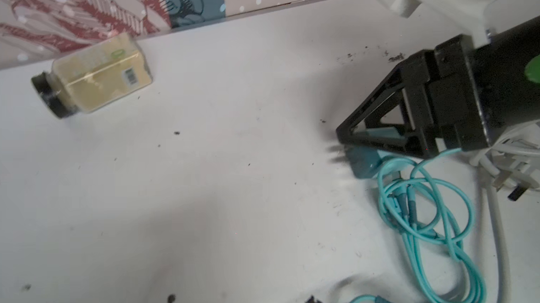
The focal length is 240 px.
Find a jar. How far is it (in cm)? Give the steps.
Position in the image: (98, 76)
Edges: (42, 99), (144, 56)
Apparent size = √((144 - 42)² + (99 - 56)²) = 111 px
Actual size ≈ 10.5 cm
Distance = focal length · actual size / apparent size = 240 · 10.5 / 111 = 22.7 cm
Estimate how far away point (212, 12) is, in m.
0.372
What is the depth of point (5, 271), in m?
0.195
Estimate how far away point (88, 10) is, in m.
0.315
